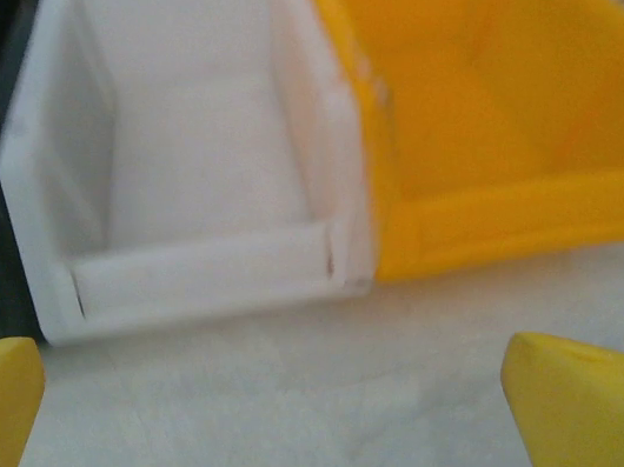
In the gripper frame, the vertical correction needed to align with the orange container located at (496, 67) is 1.7 centimetres up.
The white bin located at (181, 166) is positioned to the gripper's left.
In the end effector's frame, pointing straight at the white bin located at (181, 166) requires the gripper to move down.
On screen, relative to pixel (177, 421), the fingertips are higher.
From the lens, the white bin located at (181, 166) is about 24.9 centimetres away.
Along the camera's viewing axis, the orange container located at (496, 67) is 26.4 centimetres out.
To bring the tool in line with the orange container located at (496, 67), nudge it right.
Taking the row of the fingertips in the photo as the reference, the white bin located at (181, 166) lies above it.
